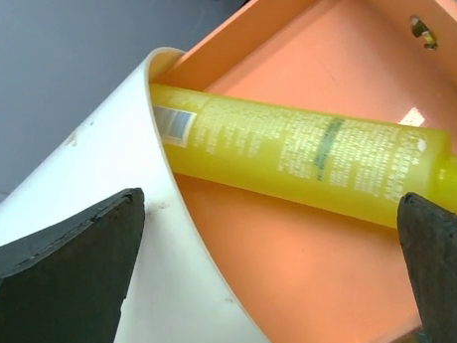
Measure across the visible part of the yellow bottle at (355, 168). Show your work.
True span ≈ 4.0 cm
Edge pixels: (348, 214), (363, 119)
Span in the image = √((363 − 348)² + (214 − 119)²) = 96 px
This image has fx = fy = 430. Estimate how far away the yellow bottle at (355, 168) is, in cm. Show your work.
Depth = focal length × true span / span in the image = 430 × 4.0 / 96 = 17.9 cm
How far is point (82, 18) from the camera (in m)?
0.482
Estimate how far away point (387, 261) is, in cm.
18.2
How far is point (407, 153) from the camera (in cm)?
16.2
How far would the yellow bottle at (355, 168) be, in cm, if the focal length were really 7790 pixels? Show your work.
Depth = focal length × true span / span in the image = 7790 × 4.0 / 96 = 324.6 cm
